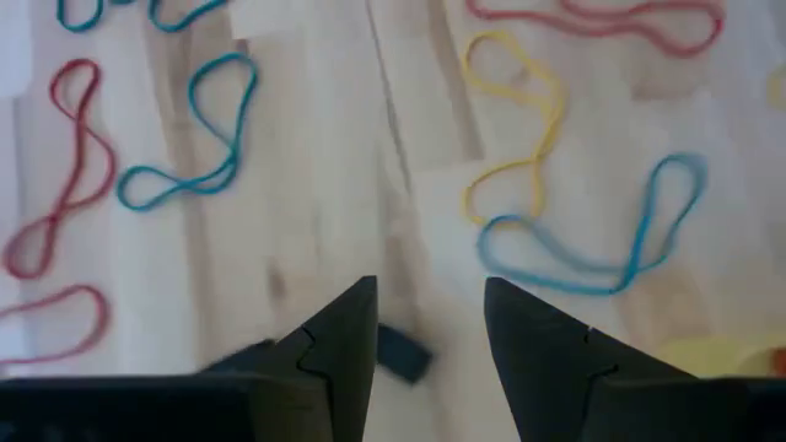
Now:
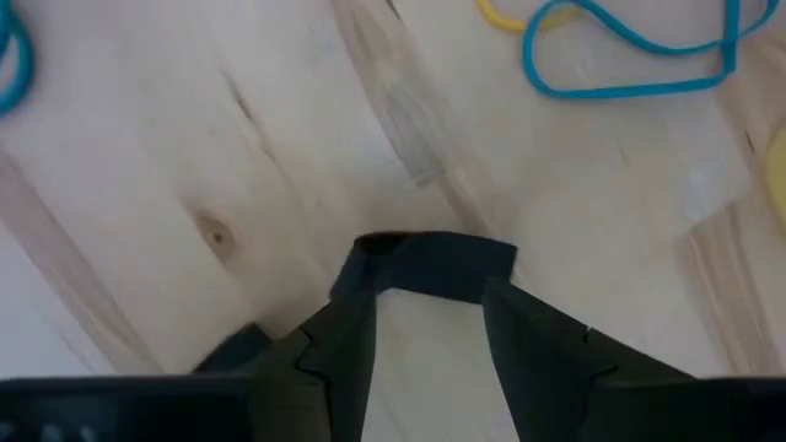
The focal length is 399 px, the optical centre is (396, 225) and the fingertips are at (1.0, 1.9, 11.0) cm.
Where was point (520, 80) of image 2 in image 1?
[474, 254]
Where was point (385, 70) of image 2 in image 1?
[394, 224]
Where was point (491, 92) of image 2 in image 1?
[455, 255]
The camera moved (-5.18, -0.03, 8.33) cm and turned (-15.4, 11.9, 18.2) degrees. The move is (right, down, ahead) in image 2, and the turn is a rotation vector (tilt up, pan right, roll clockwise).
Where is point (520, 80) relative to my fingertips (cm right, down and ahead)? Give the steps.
In image 1: (474, 254)
Lens distortion: small
With the camera's turn undone = (474, 254) rotated by (15.4, -11.9, -18.2) degrees = (380, 135)
Parallax in x = 380 - 520 = -140 px
Pixels from centre = 380 - 396 = -16 px
Depth = (focal length * move right - pixels from centre * move ahead) / parallax = (399 * (-5.18) - (-16) * 8.33) / (-140) = (-2066.82 - (-133.28)) / (-140) = -1933.54 / (-140) = 13.8 cm
Right of the camera = (x - centre x) * depth / focal length = (520 - 396) * 13.8 / 399 = 4.3 cm
Down from the camera = (y - centre y) * depth / focal length = (80 - 225) * 13.8 / 399 = -5.0 cm
From the fingertips = (right, down, depth) - fingertips = (4.3, -5.0, 13.8) - (1.0, 1.9, 11.0) = (3.3, -6.9, 2.8) cm
Would the fingertips close on that exact spot? no
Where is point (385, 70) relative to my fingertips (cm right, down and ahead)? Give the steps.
In image 1: (394, 224)
Lens distortion: small
With the camera's turn undone = (394, 224) rotated by (15.4, -11.9, -18.2) degrees = (291, 129)
Parallax in x = 291 - 385 = -94 px
Pixels from centre = 291 - 396 = -105 px
Depth = (focal length * move right - pixels from centre * move ahead) / parallax = (399 * (-5.18) - (-105) * 8.33) / (-94) = (-2066.82 - (-874.65)) / (-94) = -1192.17 / (-94) = 12.7 cm
Right of the camera = (x - centre x) * depth / focal length = (385 - 396) * 12.7 / 399 = -0.4 cm
Down from the camera = (y - centre y) * depth / focal length = (70 - 225) * 12.7 / 399 = -4.9 cm
From the fingertips = (right, down, depth) - fingertips = (-0.4, -4.9, 12.7) - (1.0, 1.9, 11.0) = (-1.4, -6.8, 1.7) cm
Would the fingertips close on that exact spot? no
